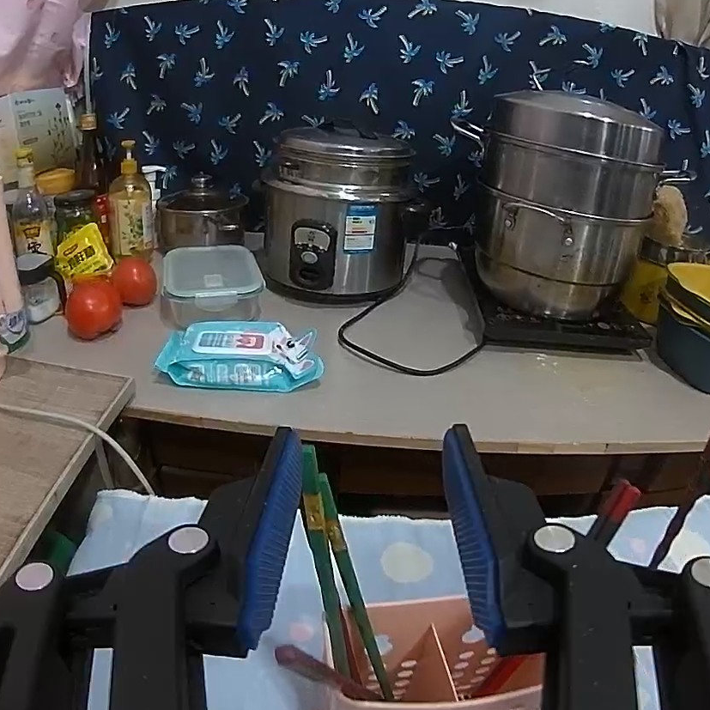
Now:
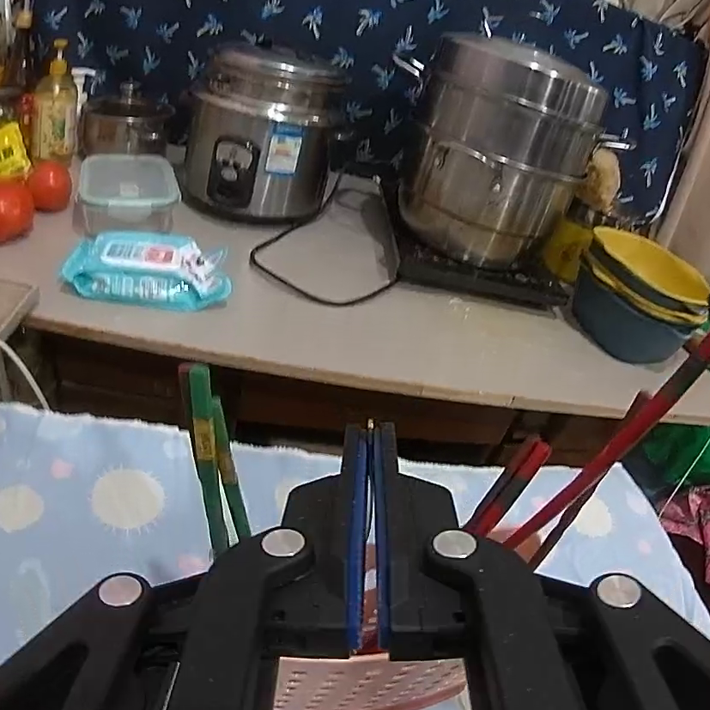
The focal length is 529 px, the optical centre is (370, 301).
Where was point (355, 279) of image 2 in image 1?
[442, 346]
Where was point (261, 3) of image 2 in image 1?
[317, 85]
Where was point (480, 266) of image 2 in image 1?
[562, 319]
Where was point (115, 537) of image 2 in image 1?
hidden
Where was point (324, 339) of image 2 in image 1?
[418, 408]
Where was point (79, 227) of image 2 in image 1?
[168, 320]
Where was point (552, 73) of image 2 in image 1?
[605, 119]
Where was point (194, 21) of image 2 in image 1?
[255, 111]
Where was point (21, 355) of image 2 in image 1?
[122, 444]
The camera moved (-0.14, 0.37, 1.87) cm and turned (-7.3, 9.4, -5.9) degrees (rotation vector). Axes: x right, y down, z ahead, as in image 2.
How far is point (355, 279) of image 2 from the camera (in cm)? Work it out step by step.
Same point in image 1: (442, 346)
Lens distortion: small
Corrected for the turn = (442, 346) rotated by (7.3, -9.4, 5.9) degrees = (353, 281)
Disparity in x = 353 − 355 = -2 px, too small to triangulate
Depth by eye ≈ 74.5 cm
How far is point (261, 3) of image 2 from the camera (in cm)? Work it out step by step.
Same point in image 1: (317, 85)
Lens distortion: too large to triangulate
Depth by eye ≈ 86.4 cm
